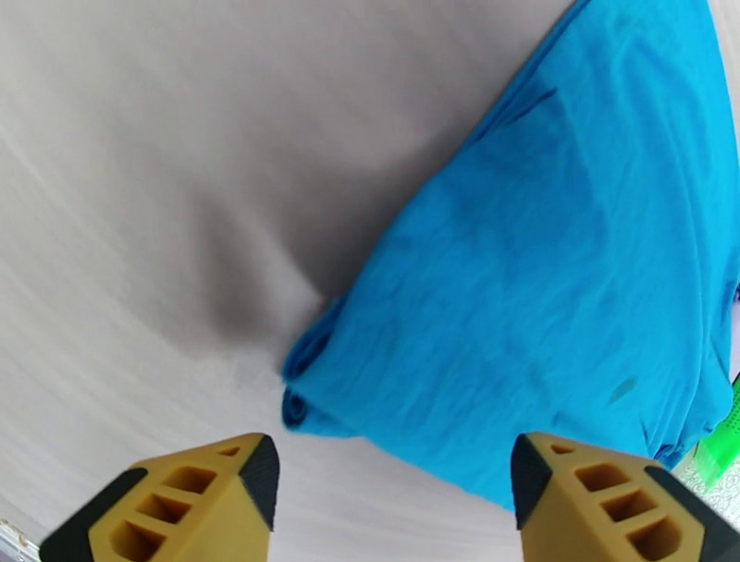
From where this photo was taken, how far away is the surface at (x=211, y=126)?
8.2 cm
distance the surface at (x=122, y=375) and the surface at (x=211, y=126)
8.2 cm
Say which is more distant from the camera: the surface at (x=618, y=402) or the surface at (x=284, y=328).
The surface at (x=618, y=402)
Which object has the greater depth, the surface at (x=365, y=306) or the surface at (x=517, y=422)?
The surface at (x=517, y=422)
